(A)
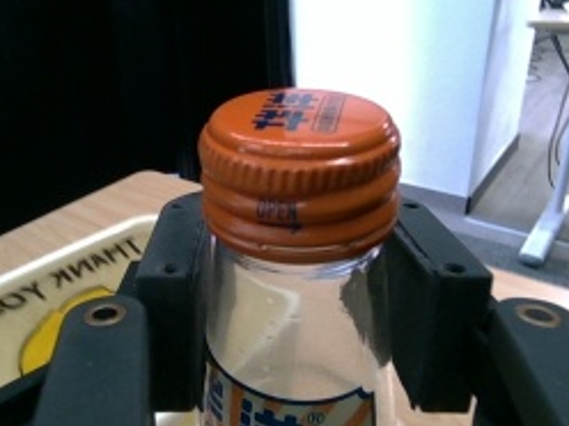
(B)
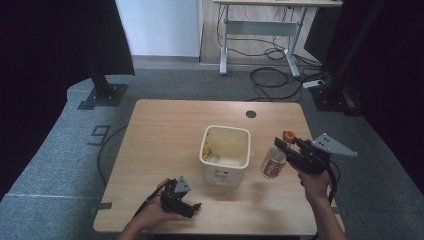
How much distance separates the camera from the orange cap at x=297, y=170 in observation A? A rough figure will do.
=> Approximately 7 cm
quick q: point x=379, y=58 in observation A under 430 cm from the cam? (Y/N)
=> Y
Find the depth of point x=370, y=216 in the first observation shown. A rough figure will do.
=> Approximately 7 cm
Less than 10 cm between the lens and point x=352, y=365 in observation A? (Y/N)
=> Y
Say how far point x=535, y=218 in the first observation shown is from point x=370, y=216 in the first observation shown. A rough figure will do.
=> Approximately 197 cm
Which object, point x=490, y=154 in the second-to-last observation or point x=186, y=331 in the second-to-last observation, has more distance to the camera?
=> Point x=490, y=154 in the second-to-last observation
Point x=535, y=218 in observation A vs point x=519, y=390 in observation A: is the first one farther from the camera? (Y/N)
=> Y
